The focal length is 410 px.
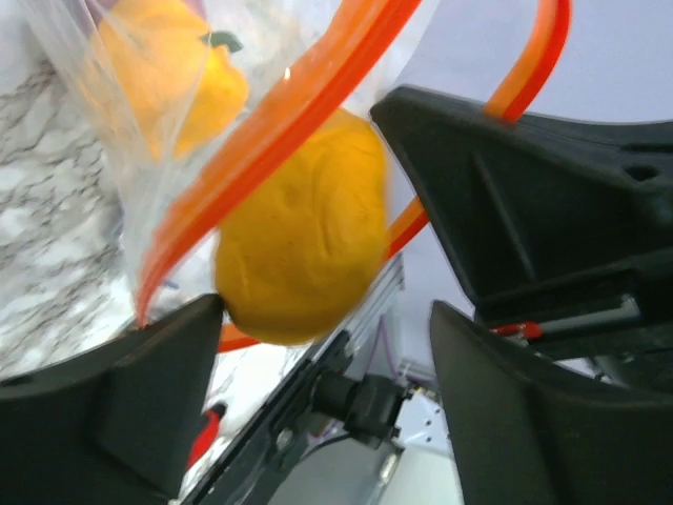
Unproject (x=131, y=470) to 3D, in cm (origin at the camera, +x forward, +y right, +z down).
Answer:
(8.4, -4.3, 4.4)

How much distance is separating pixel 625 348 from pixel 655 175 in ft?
0.172

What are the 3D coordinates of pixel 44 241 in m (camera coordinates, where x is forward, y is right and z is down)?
(0.266, -0.192, -0.010)

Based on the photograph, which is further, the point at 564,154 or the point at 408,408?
the point at 408,408

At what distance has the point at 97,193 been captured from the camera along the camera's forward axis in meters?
0.289

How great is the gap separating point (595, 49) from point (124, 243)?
54.7 centimetres

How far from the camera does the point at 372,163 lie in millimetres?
134

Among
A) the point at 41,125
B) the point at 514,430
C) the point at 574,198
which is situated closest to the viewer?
the point at 514,430

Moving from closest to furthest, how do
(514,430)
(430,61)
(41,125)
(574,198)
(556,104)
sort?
1. (514,430)
2. (574,198)
3. (41,125)
4. (556,104)
5. (430,61)

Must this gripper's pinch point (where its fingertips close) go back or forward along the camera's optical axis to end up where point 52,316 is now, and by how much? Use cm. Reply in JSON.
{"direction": "forward", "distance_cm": 12.9}

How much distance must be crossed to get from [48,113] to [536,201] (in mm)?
284

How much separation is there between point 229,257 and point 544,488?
0.104m

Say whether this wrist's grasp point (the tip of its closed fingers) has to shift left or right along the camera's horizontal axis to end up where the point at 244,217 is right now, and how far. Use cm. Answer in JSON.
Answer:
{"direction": "left", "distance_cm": 2.4}

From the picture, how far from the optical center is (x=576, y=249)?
130 mm

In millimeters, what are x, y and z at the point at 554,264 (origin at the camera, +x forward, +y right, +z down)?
(134, 71, 2)

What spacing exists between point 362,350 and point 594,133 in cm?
63.0

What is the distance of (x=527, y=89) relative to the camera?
0.404ft

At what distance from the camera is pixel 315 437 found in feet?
2.065

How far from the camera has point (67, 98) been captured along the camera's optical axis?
263 mm

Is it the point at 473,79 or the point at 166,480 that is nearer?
the point at 166,480

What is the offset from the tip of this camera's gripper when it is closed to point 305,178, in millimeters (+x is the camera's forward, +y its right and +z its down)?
(-22, -4, -43)

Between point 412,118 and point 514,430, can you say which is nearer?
point 514,430

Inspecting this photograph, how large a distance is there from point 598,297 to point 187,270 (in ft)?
1.038

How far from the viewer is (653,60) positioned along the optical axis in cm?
46.0

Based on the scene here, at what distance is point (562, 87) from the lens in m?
0.517

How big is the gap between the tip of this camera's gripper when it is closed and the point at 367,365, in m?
0.641

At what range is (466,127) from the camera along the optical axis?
0.128m
